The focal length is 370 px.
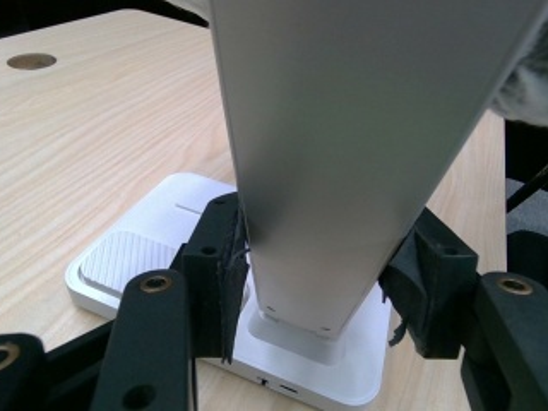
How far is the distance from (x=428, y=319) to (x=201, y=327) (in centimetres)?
4.9

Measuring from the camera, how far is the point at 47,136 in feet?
1.06

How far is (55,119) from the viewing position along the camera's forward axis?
34.4 cm

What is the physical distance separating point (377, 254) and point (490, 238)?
243 millimetres

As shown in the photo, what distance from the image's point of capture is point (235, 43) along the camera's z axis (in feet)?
0.16

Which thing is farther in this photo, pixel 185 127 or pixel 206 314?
pixel 185 127

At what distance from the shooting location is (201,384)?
0.587 ft

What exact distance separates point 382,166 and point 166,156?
0.929 ft

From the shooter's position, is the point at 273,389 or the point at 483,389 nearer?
the point at 483,389

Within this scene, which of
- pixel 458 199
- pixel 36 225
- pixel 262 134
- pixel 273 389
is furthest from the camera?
pixel 458 199

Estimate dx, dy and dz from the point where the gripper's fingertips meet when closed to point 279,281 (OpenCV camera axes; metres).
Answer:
(-0.010, 0.017, 0.008)

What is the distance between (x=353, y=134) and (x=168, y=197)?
0.710ft

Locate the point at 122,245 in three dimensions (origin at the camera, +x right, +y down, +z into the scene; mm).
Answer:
(-86, 23, 214)

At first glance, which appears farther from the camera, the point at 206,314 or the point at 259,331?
the point at 259,331

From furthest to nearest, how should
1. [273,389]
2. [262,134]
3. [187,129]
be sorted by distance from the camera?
[187,129] → [273,389] → [262,134]

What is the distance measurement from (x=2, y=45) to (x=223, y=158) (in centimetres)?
35.0

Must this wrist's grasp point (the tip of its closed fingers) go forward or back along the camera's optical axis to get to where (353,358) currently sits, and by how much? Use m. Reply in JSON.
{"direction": "forward", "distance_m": 0.065}

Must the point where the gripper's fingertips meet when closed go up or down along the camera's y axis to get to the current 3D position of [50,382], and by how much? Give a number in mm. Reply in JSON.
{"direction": "down", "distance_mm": 22}

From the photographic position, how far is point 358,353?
180 mm

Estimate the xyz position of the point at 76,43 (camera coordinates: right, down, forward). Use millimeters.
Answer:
(-257, -210, 485)

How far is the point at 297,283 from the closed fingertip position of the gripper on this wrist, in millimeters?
17

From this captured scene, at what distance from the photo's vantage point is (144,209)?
0.24 meters

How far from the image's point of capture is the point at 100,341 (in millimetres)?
71

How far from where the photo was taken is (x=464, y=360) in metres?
0.07

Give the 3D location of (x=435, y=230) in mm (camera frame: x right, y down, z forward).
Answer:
(39, 6, 88)

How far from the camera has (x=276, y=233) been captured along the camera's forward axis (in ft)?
0.29
